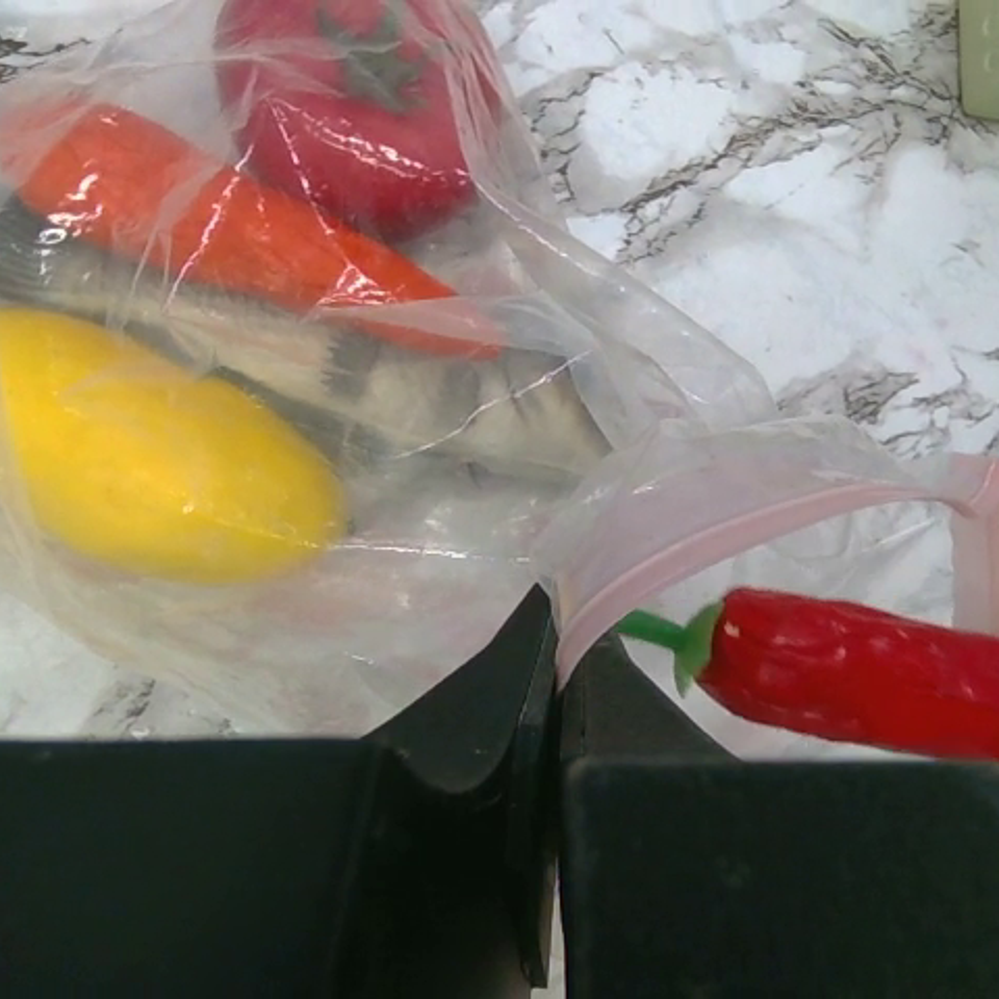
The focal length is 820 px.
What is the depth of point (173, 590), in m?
0.252
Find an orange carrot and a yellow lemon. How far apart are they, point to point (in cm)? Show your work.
Orange carrot: pixel (221, 217), depth ≈ 24.2 cm
Yellow lemon: pixel (113, 448), depth ≈ 22.9 cm
Difference across the image ≈ 7.4 cm
Depth difference = 24.2 - 22.9 = 1.3 cm
Total distance = sqrt(difference across the image^2 + depth difference^2) = sqrt(7.4^2 + 1.3^2) = 7.5 cm
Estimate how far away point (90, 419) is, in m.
0.228
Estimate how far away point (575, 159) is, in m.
0.303
